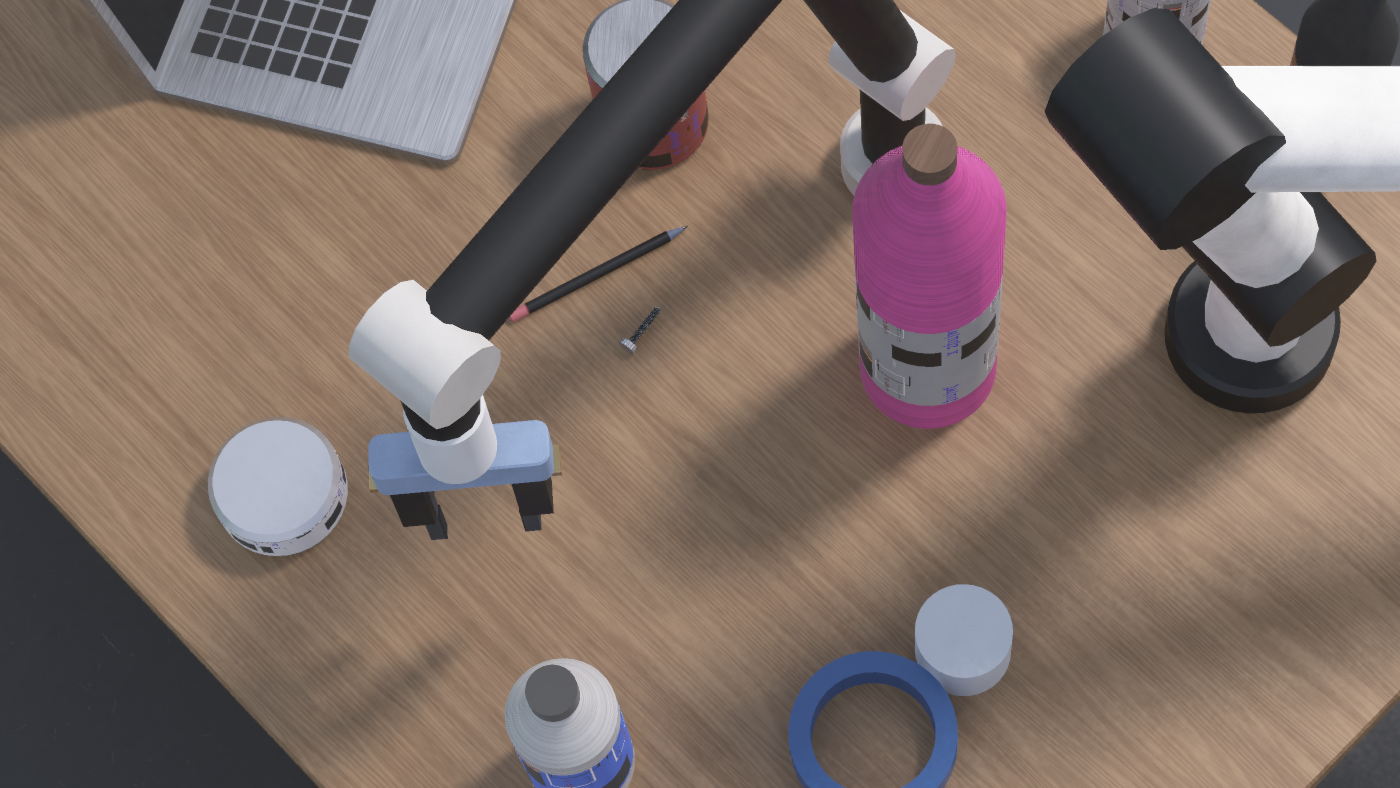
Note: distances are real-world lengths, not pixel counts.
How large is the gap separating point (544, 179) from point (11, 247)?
595mm

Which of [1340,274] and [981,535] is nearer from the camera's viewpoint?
[1340,274]

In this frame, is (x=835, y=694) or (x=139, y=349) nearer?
(x=835, y=694)

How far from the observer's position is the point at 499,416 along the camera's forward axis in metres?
1.87

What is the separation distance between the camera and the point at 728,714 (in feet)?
5.87

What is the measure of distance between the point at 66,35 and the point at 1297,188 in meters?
0.93

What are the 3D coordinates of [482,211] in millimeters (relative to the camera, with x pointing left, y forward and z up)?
(145, 1929, 122)

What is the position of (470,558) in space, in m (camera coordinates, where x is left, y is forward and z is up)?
(0.146, 1.839, -0.105)

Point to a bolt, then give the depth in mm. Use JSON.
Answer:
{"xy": [638, 332], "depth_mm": 1880}

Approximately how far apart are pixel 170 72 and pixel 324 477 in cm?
33.1

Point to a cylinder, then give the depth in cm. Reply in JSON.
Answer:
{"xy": [964, 639], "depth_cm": 175.5}

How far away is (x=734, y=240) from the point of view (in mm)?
1909

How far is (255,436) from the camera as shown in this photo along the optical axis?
6.045 feet

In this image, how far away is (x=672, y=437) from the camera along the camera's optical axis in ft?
6.10

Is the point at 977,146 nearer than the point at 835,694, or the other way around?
the point at 835,694

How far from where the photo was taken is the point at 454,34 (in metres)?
1.97

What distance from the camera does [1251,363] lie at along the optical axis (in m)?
1.81

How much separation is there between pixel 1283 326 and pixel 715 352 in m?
0.38

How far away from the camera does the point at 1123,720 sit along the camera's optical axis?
5.808 feet
